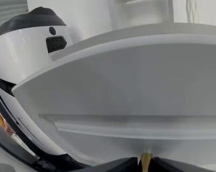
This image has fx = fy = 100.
Compute the depth of the little brass knob seen at (145, 161) in camera coordinates. Measure in inches.
3.1
Range to the point at (160, 149) in inches?
3.0
Does the point at (70, 167) lie farther from the camera than the point at (143, 163)? Return a boolean.
True
From where this photo was taken, how far away is the point at (188, 169) in inches?
1.6
how far is it the point at (82, 31) to the point at (187, 155)
Measure in inches.
36.1
